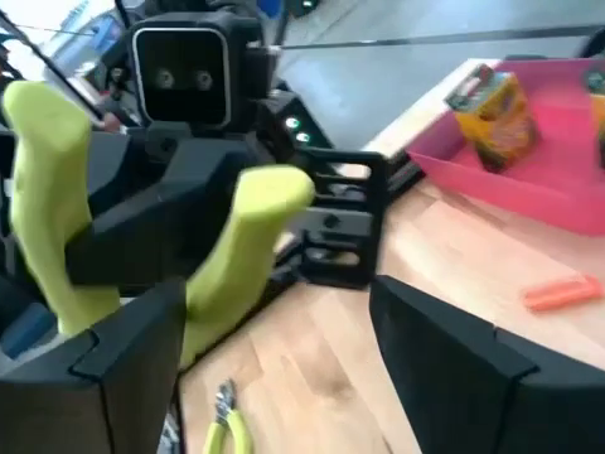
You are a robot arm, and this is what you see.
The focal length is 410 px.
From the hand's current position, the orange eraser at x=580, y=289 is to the right.
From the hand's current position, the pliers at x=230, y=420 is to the left.
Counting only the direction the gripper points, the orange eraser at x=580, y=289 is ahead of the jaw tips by 21.3 cm.
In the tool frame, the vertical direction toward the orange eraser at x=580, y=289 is down.
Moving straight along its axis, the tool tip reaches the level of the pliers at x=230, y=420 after 28.3 cm.
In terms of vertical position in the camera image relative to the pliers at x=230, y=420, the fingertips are further up.
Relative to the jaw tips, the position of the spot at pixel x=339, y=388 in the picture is lower.
